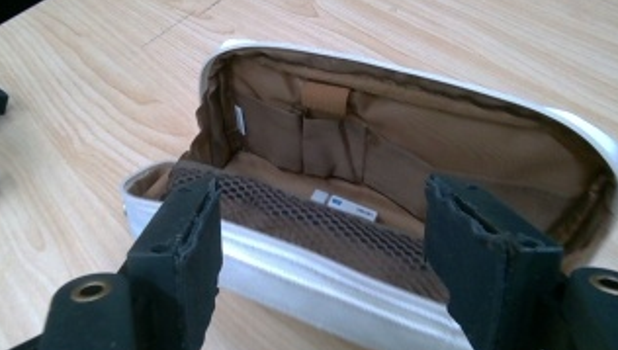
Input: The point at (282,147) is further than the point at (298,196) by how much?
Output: approx. 4.8 cm
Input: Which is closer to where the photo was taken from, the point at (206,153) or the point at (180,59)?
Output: the point at (206,153)
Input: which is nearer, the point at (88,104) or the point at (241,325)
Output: the point at (241,325)
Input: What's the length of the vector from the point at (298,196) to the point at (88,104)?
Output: approx. 22.9 cm
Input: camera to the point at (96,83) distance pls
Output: approx. 35.8 cm
